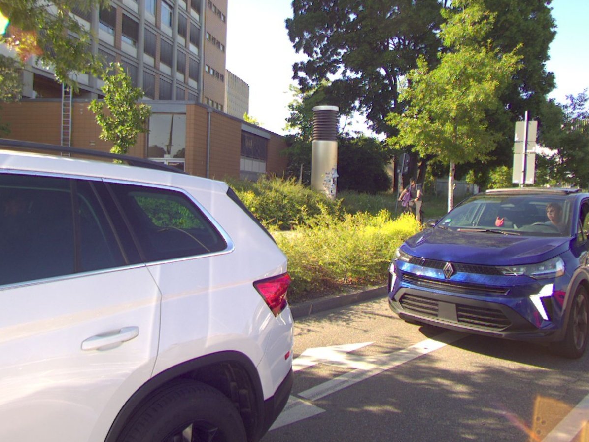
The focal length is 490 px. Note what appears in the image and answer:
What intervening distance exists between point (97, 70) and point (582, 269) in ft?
16.3

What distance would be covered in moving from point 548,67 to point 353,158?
15.1 metres

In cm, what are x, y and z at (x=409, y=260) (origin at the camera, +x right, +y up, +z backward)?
(118, -39, -542)

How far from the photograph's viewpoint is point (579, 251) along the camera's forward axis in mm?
5288

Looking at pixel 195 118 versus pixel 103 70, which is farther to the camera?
pixel 195 118

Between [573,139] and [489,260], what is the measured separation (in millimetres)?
18609

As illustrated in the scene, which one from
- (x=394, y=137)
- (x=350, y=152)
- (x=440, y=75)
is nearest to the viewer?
(x=440, y=75)

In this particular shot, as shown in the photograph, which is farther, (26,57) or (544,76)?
(544,76)

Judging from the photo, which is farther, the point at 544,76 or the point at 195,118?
the point at 544,76

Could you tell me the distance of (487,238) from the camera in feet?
17.2

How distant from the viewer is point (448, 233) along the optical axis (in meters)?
5.60

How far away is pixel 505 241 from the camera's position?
16.8 feet

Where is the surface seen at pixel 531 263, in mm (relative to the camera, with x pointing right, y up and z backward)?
(2166, -368, -4965)

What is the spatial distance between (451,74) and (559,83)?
936 inches

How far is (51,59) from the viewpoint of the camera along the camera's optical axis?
4.24 meters

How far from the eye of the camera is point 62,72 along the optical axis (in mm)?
4237

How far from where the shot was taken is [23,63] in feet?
14.5

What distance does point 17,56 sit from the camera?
4356 millimetres

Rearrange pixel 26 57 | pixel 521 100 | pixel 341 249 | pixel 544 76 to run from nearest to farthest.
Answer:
1. pixel 26 57
2. pixel 341 249
3. pixel 544 76
4. pixel 521 100

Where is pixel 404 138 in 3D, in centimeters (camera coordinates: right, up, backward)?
(259, 191, -1216)

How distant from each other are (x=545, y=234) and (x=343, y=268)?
3029 mm

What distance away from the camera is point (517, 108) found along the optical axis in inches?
1342

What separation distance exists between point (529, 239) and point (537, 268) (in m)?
0.36
